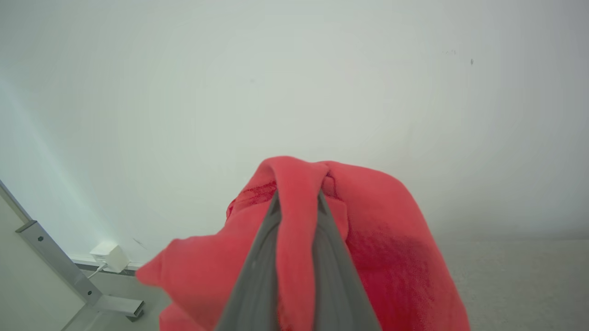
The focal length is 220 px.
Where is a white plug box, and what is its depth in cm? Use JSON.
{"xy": [110, 256], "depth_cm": 70.7}
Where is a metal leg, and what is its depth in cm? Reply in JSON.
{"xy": [69, 271], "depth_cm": 57.0}
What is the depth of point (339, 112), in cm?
39.4
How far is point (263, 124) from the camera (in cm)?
43.6
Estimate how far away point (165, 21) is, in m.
0.400
